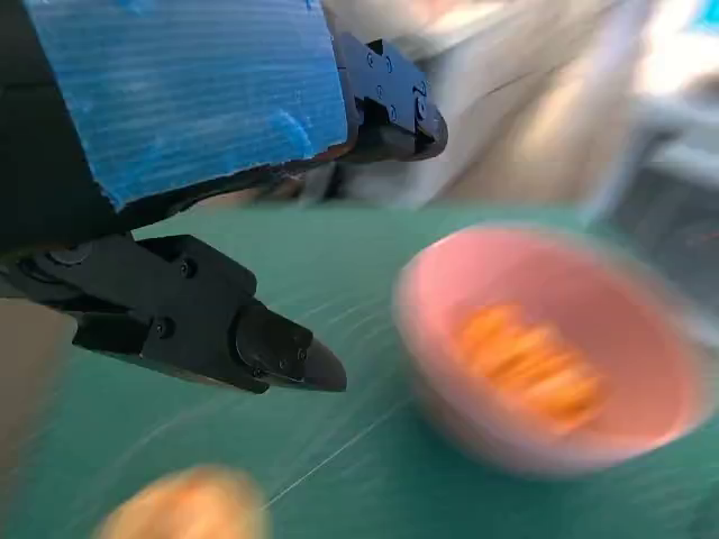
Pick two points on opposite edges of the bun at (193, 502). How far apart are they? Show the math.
Real span ~ 8.1 cm
Endpoints: (124, 502), (263, 502)
Span in the image = 263 - 124 = 139 px
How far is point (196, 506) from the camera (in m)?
0.23
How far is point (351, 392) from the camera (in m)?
0.35
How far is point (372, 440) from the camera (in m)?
0.32
